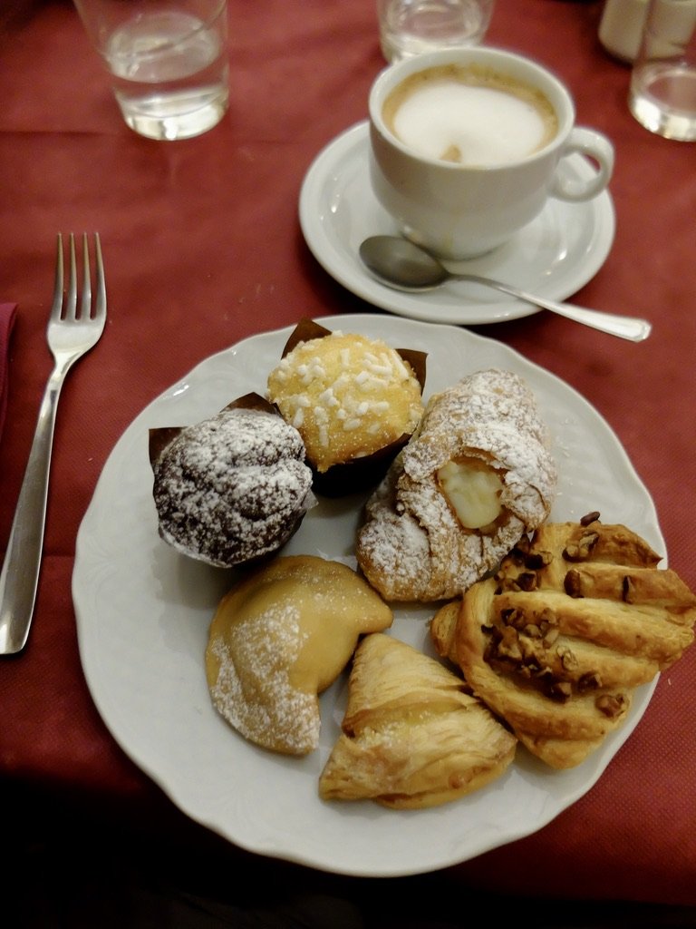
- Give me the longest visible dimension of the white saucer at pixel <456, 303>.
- Around 14.9 centimeters, longest side.
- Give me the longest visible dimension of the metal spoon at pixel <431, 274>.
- Around 13.9 centimeters, longest side.
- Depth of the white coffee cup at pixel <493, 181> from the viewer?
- Roughly 44.5 centimeters.
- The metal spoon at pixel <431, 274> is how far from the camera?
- That's 47.9 centimeters.
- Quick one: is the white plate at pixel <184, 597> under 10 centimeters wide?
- No.
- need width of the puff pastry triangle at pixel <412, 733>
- I'd estimate 5.8 centimeters.
